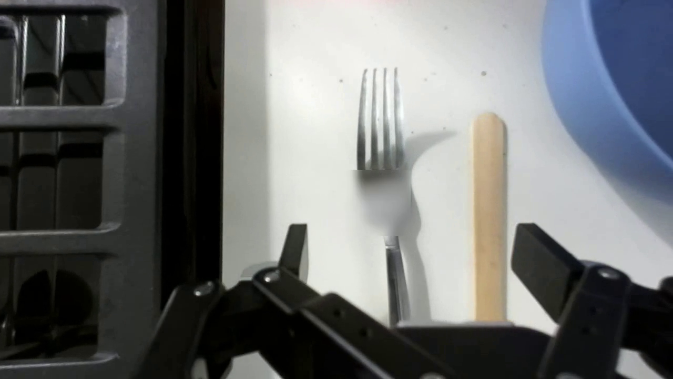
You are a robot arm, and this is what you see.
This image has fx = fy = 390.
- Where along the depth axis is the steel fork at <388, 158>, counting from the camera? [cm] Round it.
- 20 cm
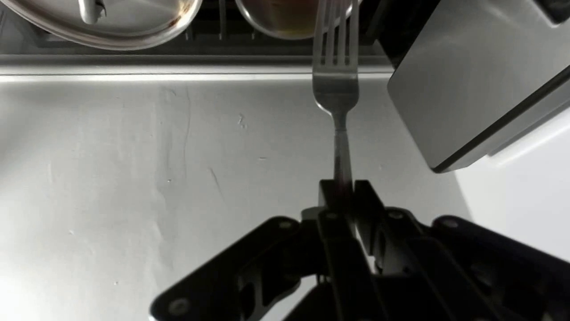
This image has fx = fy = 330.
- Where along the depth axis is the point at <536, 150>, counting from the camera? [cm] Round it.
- 48 cm
